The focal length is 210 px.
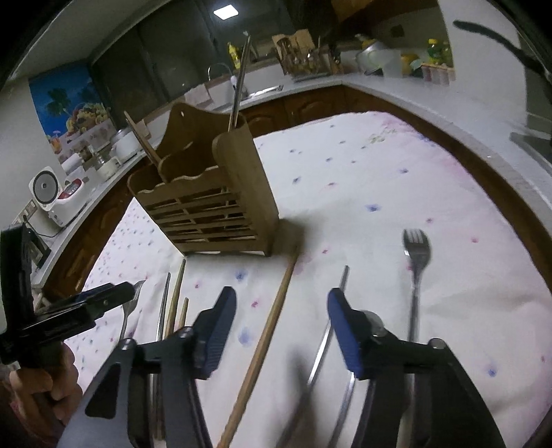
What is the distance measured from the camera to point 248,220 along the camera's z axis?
20.5 centimetres

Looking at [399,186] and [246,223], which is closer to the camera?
[246,223]

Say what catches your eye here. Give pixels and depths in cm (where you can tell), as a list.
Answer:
- wooden chopstick [273, 317]: 18.3 cm
- steel sink tap [234, 81]
- white rice cooker [57, 196]
- pale curved countertop [431, 103]: 33.5 cm

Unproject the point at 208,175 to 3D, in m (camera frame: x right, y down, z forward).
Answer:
(-0.062, -0.053, 0.171)

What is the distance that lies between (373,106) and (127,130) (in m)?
1.790

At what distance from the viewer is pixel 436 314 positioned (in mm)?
132

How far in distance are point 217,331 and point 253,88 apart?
176.2cm

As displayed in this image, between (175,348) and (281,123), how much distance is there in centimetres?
126.4

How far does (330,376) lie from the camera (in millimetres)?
132

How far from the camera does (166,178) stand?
0.183 metres

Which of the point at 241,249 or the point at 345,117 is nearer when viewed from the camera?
the point at 241,249

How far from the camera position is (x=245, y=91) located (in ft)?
4.403

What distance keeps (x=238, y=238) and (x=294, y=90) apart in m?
1.103

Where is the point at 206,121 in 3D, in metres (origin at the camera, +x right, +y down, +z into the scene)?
(-0.080, -0.125, 0.196)

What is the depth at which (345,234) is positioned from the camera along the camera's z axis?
22.4 centimetres

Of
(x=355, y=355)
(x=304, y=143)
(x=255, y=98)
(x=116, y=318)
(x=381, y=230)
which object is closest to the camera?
(x=355, y=355)

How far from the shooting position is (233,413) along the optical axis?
12.6 cm

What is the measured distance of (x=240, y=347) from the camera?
17.0cm
